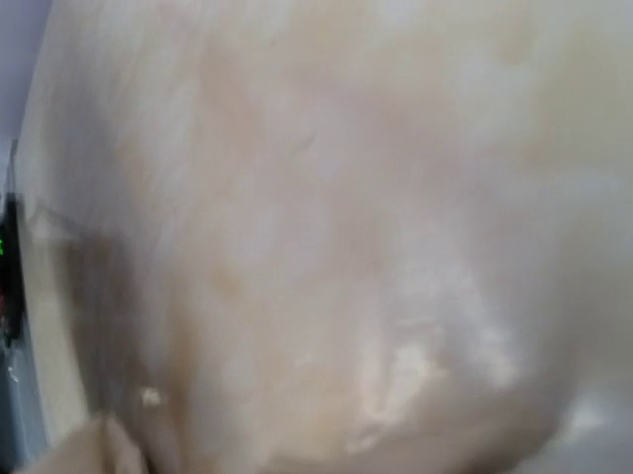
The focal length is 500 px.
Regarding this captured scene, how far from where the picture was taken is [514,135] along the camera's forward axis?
2.99 inches

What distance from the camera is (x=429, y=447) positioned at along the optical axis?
0.08 metres

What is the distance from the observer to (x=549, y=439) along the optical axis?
66 millimetres

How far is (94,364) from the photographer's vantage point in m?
0.24

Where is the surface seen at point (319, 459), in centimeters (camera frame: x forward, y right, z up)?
(10.4, 0.2, -4.8)

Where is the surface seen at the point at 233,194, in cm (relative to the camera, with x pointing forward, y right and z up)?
(14.2, -2.2, 1.2)

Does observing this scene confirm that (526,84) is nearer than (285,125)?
Yes

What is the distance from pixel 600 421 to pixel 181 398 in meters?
0.13

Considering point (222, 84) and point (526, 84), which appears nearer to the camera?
point (526, 84)

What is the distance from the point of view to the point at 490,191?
7.9 centimetres

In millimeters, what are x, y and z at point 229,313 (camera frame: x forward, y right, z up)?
(138, -23, -21)

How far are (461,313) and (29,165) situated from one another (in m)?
0.53

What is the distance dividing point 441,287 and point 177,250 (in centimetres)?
10.8

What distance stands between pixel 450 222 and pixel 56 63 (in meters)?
0.45

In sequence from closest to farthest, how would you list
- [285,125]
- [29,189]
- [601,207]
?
1. [601,207]
2. [285,125]
3. [29,189]

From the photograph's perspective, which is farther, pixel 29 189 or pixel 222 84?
pixel 29 189

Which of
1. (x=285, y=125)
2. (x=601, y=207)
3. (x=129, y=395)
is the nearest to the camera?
(x=601, y=207)

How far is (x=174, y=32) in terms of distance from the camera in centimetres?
19.2

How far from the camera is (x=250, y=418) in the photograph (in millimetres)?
126

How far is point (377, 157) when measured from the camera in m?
0.10

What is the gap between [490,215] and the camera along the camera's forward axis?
7.8cm

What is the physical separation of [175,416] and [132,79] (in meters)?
0.16

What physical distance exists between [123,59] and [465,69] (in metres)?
0.21
